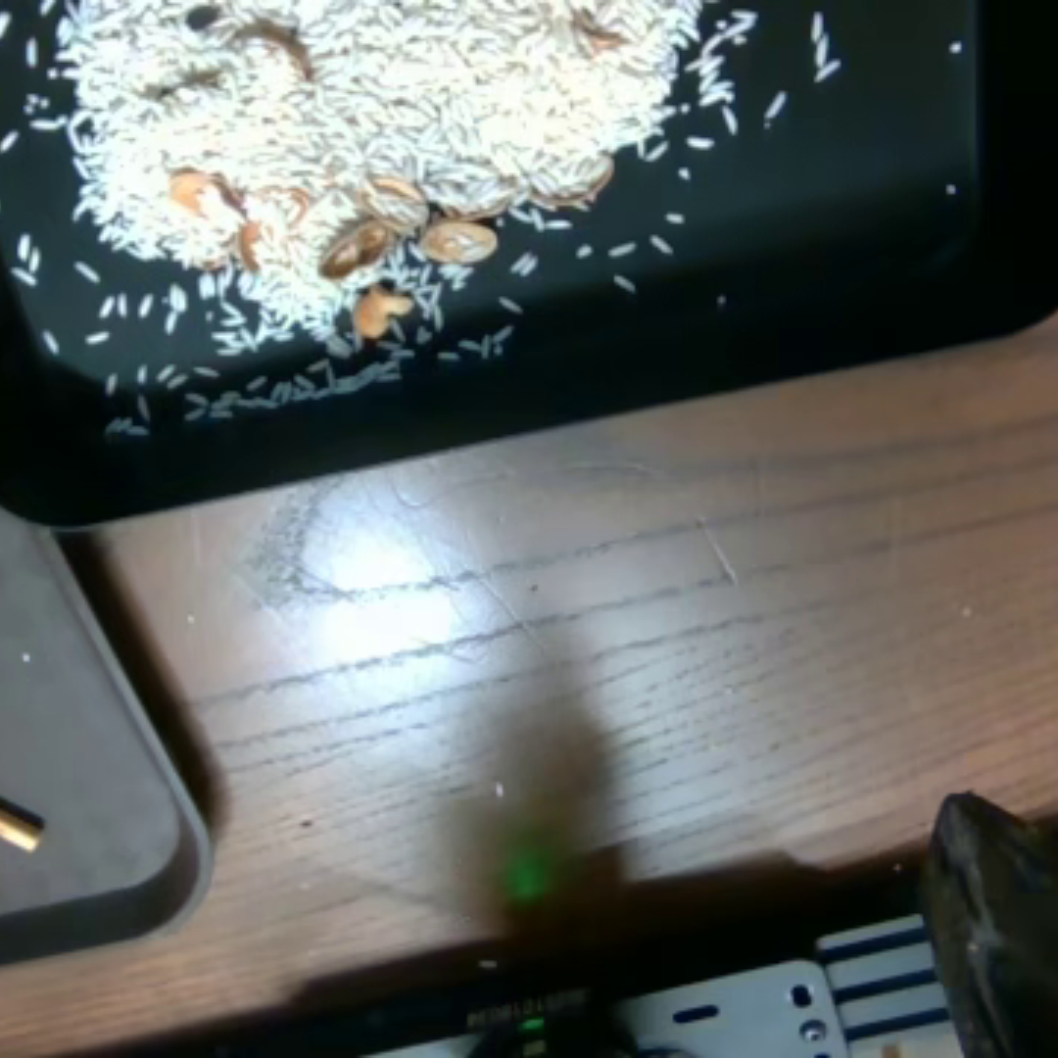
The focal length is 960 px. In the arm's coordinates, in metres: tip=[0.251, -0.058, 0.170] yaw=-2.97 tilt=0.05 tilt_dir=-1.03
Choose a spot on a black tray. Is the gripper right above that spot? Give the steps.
Black tray: pixel (897, 230)
Where the gripper would land: (455, 433)
Error right in the picture ~ 0.113 m
Error up in the picture ~ 0.046 m
Picture right, in the arm's axes = (cos(yaw), sin(yaw)) = (cos(-2.97), sin(-2.97)) = (-0.985, -0.171)
Picture up, in the arm's axes = (-sin(yaw), cos(yaw)) = (0.171, -0.985)
Move = error right * picture right + error up * picture up = 0.113 * (-0.985, -0.171) + 0.046 * (0.171, -0.985) = (-0.103, -0.065) m
Goal = tip + move = (0.251, -0.058) + (-0.103, -0.065) = (0.148, -0.123) m
Length of the move = sqrt((-0.103)**2 + (-0.065)**2) = 0.122 m
Lined up (within 0.02 m)? 0.122 >= 0.02, so no
